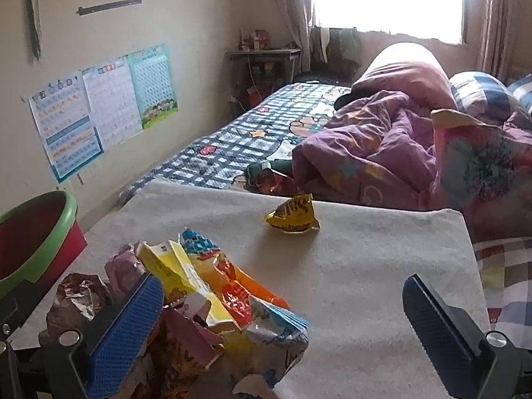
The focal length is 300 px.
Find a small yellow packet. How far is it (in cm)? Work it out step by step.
Location: (293, 216)
Opposite edges: (267, 223), (314, 210)
Span in pixels = sqrt((314 - 267)**2 + (223 - 210)**2) = 49 px
Physical span ~ 6.2 cm
Depth = focal length * physical span / span in pixels = 300 * 6.2 / 49 = 38.0 cm
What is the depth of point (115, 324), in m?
0.071
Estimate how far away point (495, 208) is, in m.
0.589
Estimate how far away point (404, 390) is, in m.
0.205
